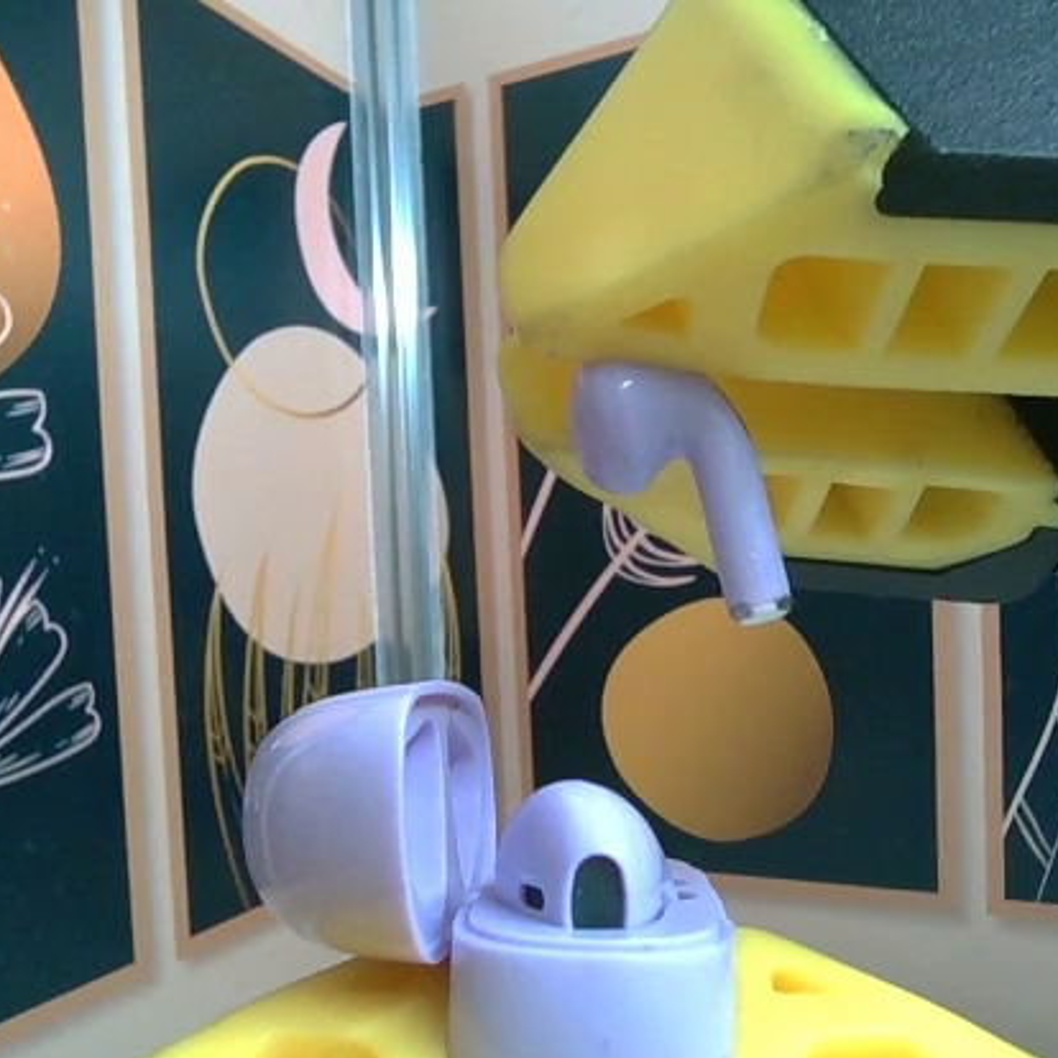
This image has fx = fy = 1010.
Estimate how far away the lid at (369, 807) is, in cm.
7.6
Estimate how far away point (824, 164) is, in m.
0.08
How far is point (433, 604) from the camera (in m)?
0.83
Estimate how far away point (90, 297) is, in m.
0.58
